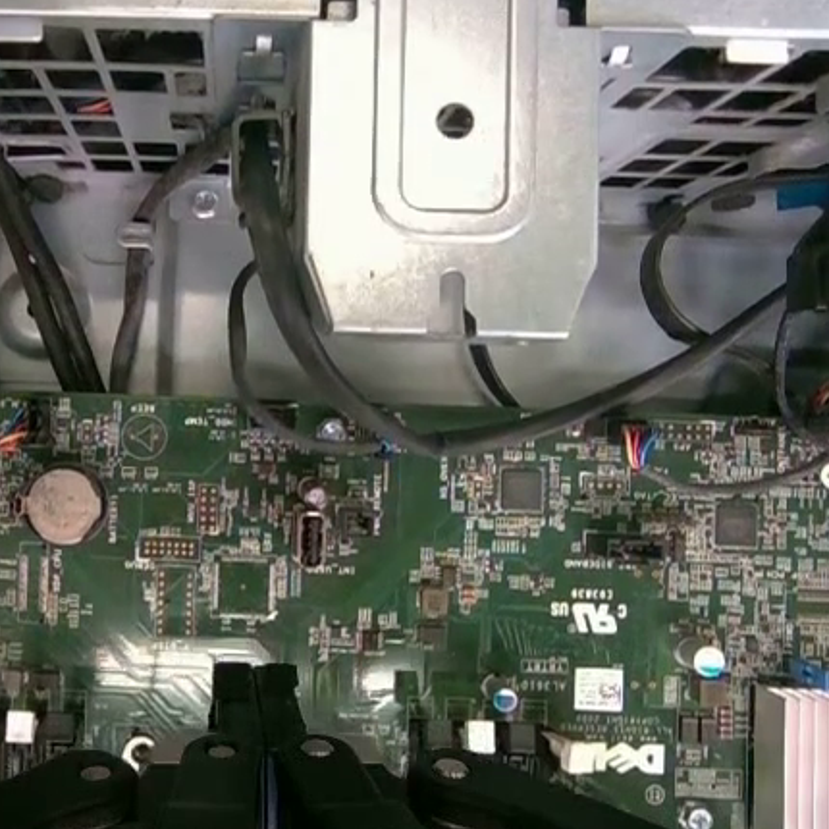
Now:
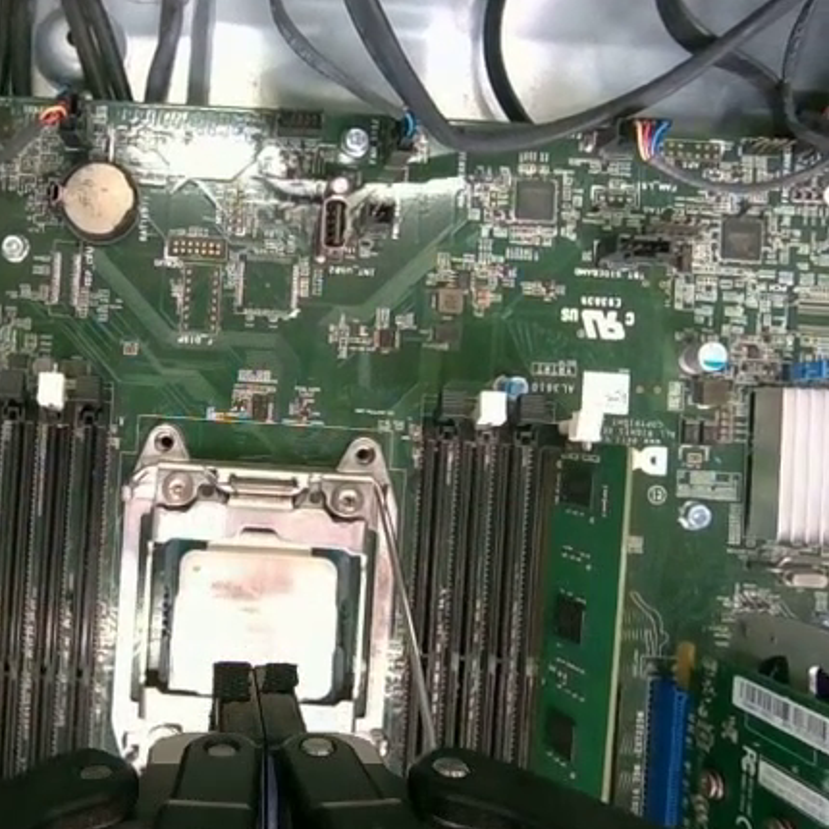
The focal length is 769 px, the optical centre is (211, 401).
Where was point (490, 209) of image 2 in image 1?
[475, 500]
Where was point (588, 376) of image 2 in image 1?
[581, 672]
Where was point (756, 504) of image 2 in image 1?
[759, 804]
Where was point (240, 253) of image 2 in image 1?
[214, 554]
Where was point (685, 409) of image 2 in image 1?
[682, 705]
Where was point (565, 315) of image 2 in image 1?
[555, 609]
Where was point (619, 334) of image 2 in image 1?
[612, 627]
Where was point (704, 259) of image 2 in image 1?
[698, 546]
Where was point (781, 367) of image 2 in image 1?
[781, 658]
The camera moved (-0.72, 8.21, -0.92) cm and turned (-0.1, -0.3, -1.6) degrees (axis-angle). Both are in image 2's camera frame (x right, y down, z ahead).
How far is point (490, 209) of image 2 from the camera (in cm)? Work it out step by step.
In image 1: (475, 500)
Lens distortion: small
Without the rotation = (475, 500) rotated by (0.1, 0.3, 1.6) degrees = (477, 506)
Disparity in y = 506 − 209 = 297 px
Pixels from centre = 506 − 401 = 105 px
Depth = (focal length × move down − pixels from centre × move ahead) ÷ disparity = (769 × 8.21 − 105 × (-0.92)) ÷ 297 = (6313.49 − (-96.6)) ÷ 297 = 6410.09 ÷ 297 = 21.6 cm
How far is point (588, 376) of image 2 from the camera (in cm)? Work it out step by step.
In image 1: (581, 672)
Lens distortion: small
Without the rotation = (581, 672) rotated by (0.1, 0.3, 1.6) degrees = (578, 681)
Disparity in y = 681 − 376 = 305 px
Pixels from centre = 681 − 401 = 280 px
Depth = (focal length × move down − pixels from centre × move ahead) ÷ disparity = (769 × 8.21 − 280 × (-0.92)) ÷ 305 = (6313.49 − (-257.6)) ÷ 305 = 6571.09 ÷ 305 = 21.5 cm
